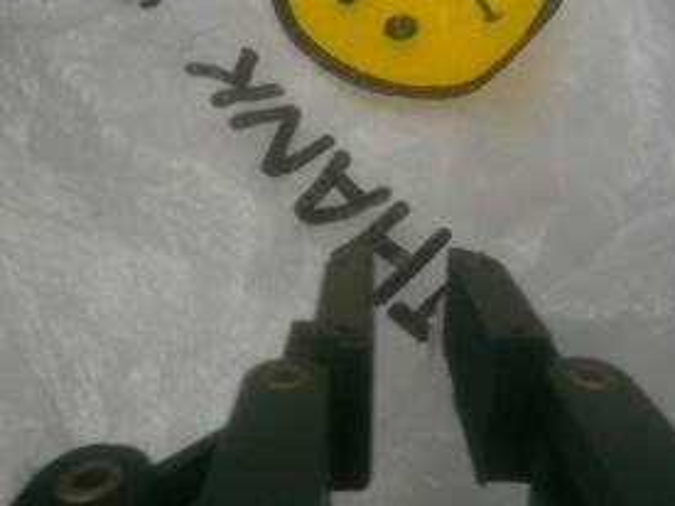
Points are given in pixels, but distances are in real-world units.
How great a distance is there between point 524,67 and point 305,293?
111 millimetres

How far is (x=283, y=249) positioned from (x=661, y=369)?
0.379 feet

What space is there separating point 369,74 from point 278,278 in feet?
0.264

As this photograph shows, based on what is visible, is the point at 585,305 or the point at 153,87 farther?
the point at 153,87

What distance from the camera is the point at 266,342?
0.544 feet

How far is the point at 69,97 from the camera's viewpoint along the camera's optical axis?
0.207 m

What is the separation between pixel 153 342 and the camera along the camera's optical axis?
17.1 cm

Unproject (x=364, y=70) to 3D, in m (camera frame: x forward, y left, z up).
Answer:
(0.192, -0.010, 0.066)

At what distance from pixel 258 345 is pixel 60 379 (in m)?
0.063

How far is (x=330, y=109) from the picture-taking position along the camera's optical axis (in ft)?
0.627

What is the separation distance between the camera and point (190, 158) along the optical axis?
0.630 feet

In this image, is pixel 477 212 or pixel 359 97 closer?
pixel 477 212

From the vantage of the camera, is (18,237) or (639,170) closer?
(639,170)

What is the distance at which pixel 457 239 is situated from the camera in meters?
0.167

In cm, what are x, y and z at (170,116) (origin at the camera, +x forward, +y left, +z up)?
(20.0, 6.2, 5.0)

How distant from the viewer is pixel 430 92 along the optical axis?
186 millimetres

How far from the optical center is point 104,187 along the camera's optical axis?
0.193 meters

